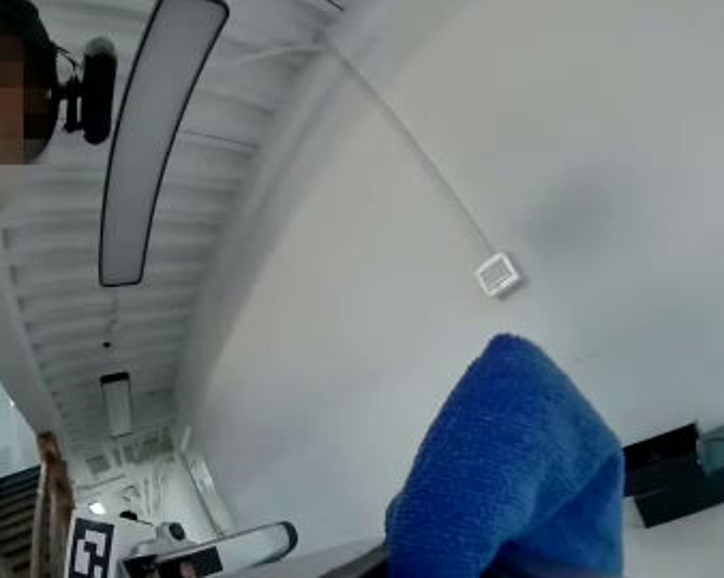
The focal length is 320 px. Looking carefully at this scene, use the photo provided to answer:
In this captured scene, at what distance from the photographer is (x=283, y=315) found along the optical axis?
144.1cm

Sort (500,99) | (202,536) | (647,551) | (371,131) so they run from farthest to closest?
(202,536) > (371,131) > (500,99) > (647,551)

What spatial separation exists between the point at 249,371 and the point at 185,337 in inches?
47.60

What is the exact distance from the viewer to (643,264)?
0.51m

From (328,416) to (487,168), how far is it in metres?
1.03

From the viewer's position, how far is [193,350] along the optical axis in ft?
7.99

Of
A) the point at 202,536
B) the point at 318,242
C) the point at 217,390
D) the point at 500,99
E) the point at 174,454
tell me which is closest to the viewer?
the point at 500,99

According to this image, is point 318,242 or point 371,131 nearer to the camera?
point 371,131

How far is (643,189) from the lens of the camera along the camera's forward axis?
521 mm

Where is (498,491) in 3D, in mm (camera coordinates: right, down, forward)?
(33, 50, 64)

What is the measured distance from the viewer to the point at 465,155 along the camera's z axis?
0.82 metres

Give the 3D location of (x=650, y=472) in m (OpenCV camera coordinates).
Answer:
(0.460, 0.265, 0.327)

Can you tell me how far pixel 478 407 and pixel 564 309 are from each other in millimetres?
680

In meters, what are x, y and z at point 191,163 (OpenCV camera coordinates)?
(-0.818, -0.630, 1.555)

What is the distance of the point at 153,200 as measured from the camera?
1.18 metres

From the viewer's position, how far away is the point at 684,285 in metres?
0.45

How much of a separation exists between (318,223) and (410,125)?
48.4 cm

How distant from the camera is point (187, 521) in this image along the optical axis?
11.374 feet

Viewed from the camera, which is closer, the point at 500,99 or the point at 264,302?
the point at 500,99

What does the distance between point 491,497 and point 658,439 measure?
0.66m

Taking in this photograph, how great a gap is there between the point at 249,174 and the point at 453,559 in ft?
6.03

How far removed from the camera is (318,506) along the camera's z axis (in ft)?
4.39

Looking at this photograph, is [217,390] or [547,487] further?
[217,390]
